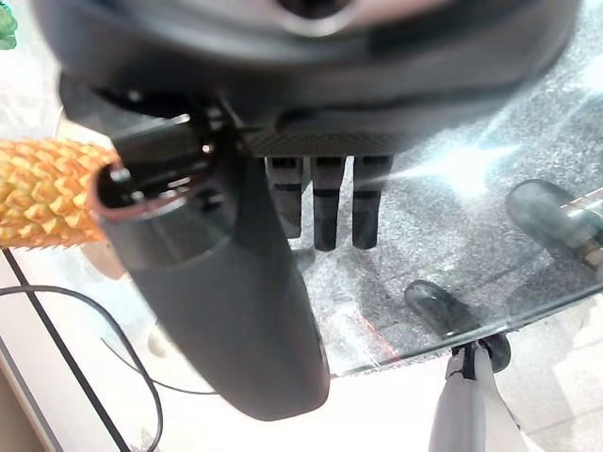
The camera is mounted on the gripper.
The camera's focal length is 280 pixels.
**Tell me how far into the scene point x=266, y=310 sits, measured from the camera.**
0.075 metres.

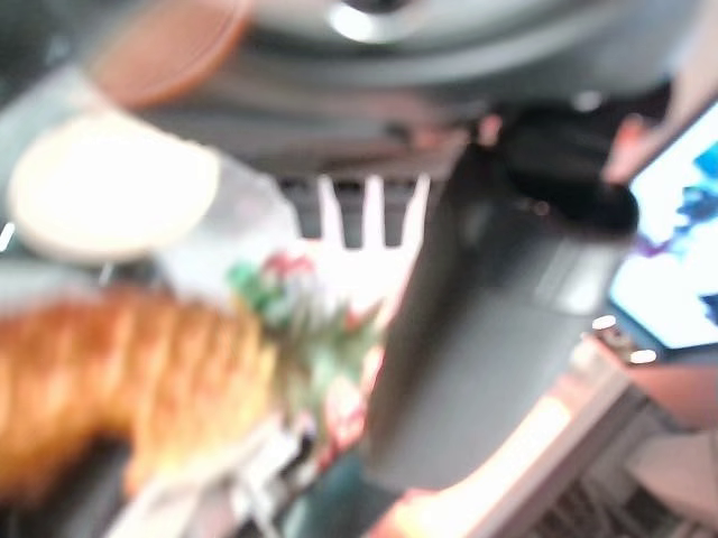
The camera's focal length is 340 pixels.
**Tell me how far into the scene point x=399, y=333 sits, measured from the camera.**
0.080 metres.

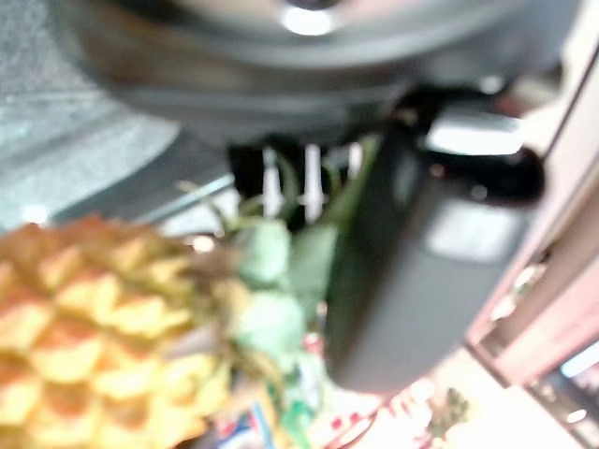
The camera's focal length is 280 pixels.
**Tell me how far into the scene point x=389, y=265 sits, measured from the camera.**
0.061 metres.

